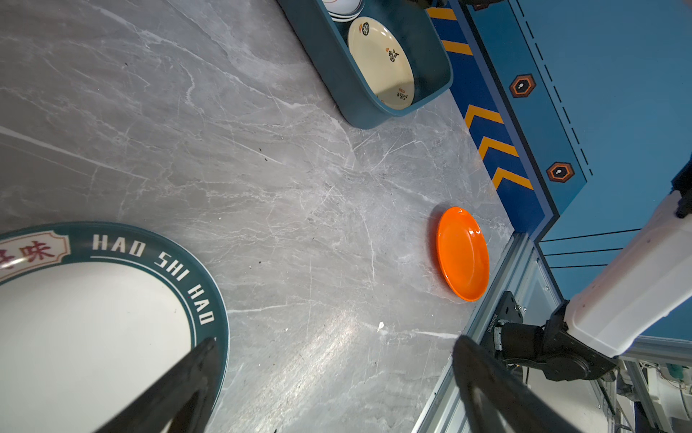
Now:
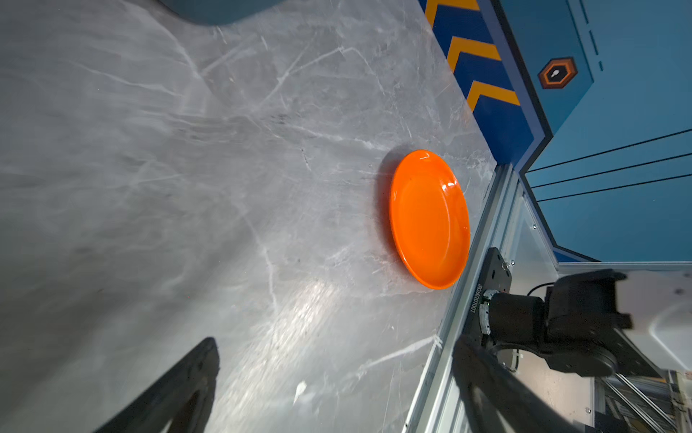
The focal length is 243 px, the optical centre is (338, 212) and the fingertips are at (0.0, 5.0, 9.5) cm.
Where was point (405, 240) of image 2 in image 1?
[445, 262]
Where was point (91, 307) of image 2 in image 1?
[309, 244]
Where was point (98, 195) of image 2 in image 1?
[316, 197]
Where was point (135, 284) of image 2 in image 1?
[323, 240]
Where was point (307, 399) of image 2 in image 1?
[384, 333]
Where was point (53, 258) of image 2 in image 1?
[302, 219]
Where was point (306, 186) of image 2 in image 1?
[392, 214]
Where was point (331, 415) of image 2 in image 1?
[395, 350]
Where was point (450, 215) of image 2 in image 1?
[475, 255]
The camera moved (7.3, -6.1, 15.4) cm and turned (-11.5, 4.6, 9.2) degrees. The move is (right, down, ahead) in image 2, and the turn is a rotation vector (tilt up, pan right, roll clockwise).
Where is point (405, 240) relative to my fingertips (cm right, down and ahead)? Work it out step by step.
Same point in image 1: (445, 262)
Lens distortion: small, but non-square pixels can throw off triangulation
Depth by eye ~ 26.5 cm
Right of the camera ~ 7.3 cm
Down from the camera ~ 2.8 cm
Offset = (right, down, depth) - fingertips = (7.3, 2.8, 26.5) - (0.0, 5.0, 9.5) = (7.3, -2.2, 17.0) cm
Would the fingertips close on that exact spot? no
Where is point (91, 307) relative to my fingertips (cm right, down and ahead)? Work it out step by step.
Same point in image 1: (309, 244)
Lens distortion: small
Corrected for the turn = (309, 244) rotated by (11.5, -4.6, -9.2) degrees = (291, 201)
Parallax in x = 291 - 91 = 200 px
Pixels from centre = 291 - 338 = -47 px
Depth = (focal length * move right - pixels from centre * move ahead) / parallax = (243 * 7.3 - (-47) * 15.4) / 200 = (1773.9 - (-723.8)) / 200 = 2497.7 / 200 = 12.5 cm
Right of the camera ~ -12.8 cm
Down from the camera ~ 4.6 cm
Offset = (right, down, depth) - fingertips = (-12.8, 4.6, 12.5) - (0.0, 5.0, 9.5) = (-12.8, -0.4, 3.0) cm
Would the fingertips close on that exact spot? no
